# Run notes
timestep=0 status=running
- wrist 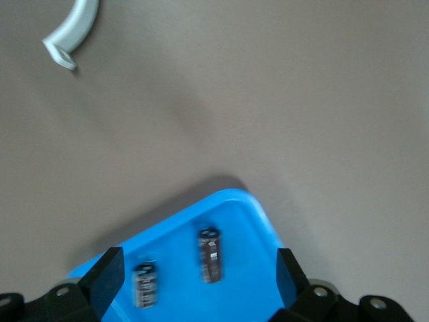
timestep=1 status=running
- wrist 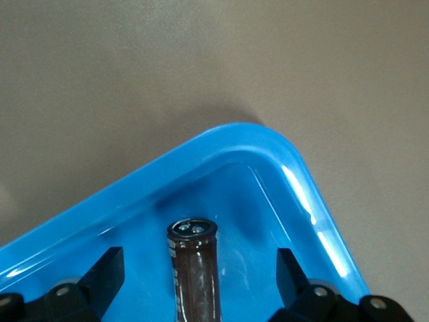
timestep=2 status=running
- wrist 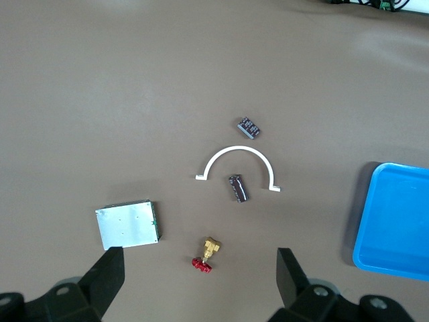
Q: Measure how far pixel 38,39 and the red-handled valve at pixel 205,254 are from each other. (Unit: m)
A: 0.630 m.
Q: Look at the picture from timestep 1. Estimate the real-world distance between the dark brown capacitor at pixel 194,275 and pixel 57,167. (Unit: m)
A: 0.105 m.
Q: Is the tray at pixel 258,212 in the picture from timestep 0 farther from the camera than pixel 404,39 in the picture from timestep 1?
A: Yes.
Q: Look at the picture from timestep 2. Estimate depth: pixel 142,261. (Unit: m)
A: 0.643 m.
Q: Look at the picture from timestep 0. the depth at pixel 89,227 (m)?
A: 0.330 m.
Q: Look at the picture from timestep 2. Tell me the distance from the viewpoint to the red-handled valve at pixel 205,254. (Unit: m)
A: 0.617 m.
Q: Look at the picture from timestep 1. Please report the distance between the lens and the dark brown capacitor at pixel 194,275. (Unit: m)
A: 0.137 m.
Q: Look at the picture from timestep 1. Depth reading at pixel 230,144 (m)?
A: 0.125 m.
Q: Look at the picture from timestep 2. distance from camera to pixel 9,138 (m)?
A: 0.611 m.
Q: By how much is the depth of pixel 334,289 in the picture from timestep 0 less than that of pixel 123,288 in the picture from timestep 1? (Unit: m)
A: 0.062 m.
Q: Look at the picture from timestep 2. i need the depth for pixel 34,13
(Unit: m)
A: 0.585 m.
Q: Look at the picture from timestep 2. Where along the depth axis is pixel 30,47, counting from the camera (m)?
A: 0.592 m.
